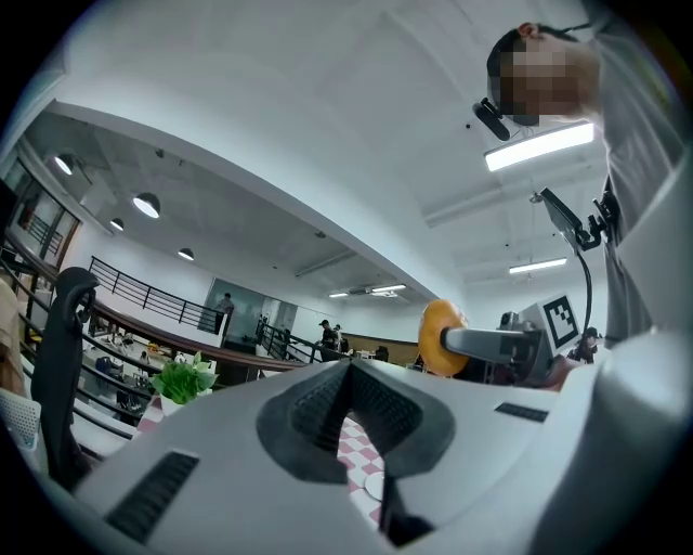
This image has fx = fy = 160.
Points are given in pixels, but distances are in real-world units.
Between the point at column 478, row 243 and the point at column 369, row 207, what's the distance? Approx. 112.5 in
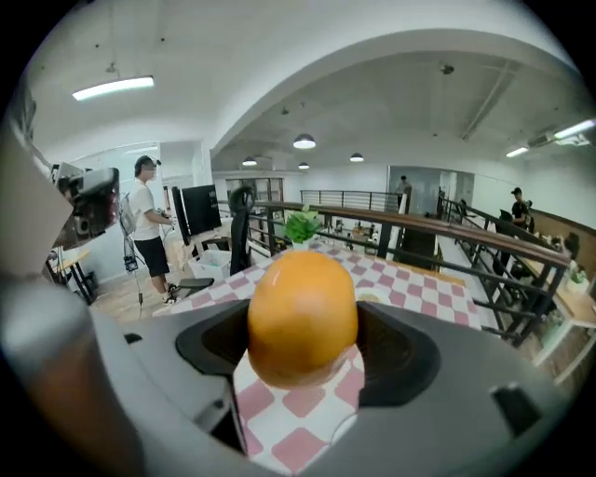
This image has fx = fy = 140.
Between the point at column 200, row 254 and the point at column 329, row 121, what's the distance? Approx. 203.4 in
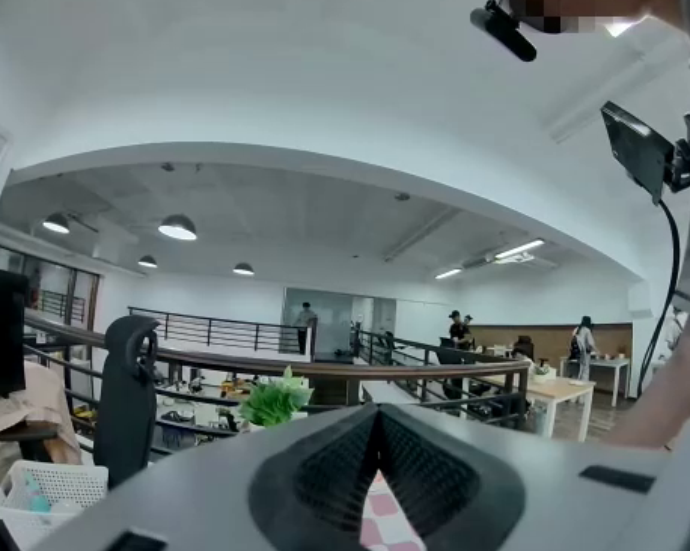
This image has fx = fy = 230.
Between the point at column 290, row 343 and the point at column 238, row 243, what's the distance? Approx. 128.3 in
